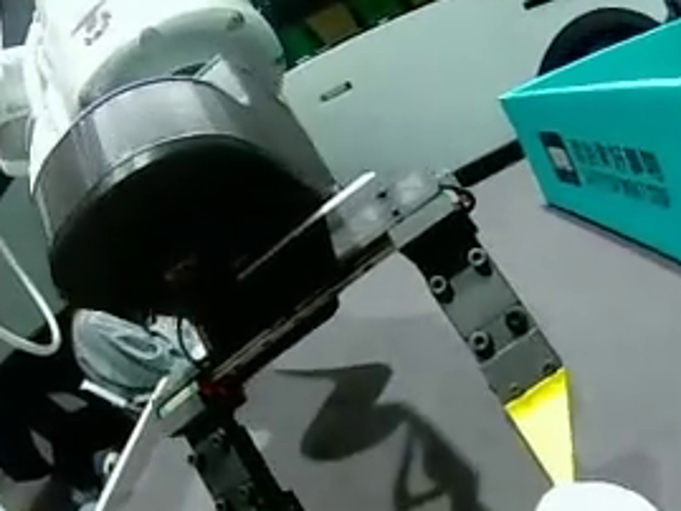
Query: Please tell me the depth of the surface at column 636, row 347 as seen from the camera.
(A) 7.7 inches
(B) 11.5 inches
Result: (B) 11.5 inches
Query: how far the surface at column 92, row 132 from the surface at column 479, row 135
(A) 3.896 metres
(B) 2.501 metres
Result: (B) 2.501 metres
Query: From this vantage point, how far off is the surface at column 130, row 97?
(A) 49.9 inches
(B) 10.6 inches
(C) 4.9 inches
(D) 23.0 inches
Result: (C) 4.9 inches
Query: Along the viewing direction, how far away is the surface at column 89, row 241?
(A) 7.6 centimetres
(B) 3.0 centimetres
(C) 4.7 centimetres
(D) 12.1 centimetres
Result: (D) 12.1 centimetres
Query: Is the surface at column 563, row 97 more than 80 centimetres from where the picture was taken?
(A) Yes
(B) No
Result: (B) No
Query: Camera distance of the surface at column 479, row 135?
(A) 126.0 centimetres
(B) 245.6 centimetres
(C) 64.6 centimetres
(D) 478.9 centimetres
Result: (B) 245.6 centimetres
